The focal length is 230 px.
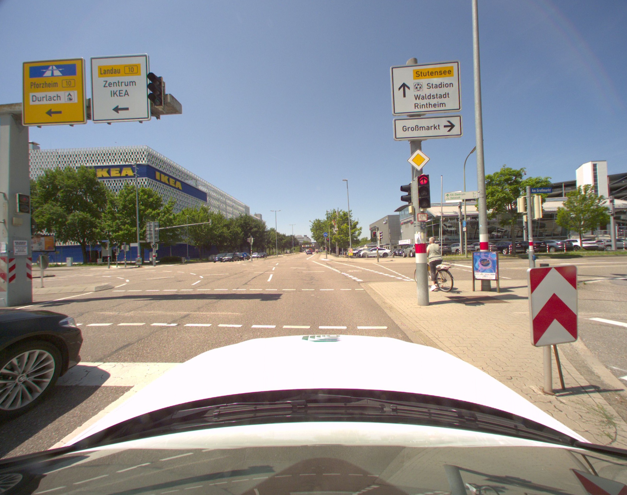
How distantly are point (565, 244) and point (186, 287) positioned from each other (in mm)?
33488

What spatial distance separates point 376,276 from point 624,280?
8.59 metres

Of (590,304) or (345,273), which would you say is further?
(345,273)

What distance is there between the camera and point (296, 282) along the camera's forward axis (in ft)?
34.0

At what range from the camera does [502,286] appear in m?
8.12

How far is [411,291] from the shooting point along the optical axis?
296 inches

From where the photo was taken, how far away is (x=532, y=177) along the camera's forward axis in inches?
766

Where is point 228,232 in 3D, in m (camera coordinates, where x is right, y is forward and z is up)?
(-22.71, 59.71, 3.48)

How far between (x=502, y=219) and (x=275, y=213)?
4000 centimetres

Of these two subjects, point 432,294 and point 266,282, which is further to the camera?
point 266,282

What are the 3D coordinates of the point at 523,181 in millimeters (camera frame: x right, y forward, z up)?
(16756, 19167, 5174)

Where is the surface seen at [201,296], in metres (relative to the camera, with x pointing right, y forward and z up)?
(-3.70, 7.46, -1.59)

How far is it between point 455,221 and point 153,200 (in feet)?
187

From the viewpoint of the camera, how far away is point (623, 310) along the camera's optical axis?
5.03 metres

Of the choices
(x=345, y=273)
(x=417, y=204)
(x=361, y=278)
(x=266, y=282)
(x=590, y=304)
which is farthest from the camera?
(x=417, y=204)

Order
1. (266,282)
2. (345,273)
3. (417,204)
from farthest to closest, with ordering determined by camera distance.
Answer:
(417,204) → (345,273) → (266,282)

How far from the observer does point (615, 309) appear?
5.09 meters

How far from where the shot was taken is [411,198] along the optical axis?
6.32m

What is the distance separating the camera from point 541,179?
1830 centimetres

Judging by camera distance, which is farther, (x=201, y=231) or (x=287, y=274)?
(x=201, y=231)

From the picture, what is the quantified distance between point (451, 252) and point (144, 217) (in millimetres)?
50472

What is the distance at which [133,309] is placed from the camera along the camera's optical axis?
599 centimetres

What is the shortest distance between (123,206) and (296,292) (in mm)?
49441
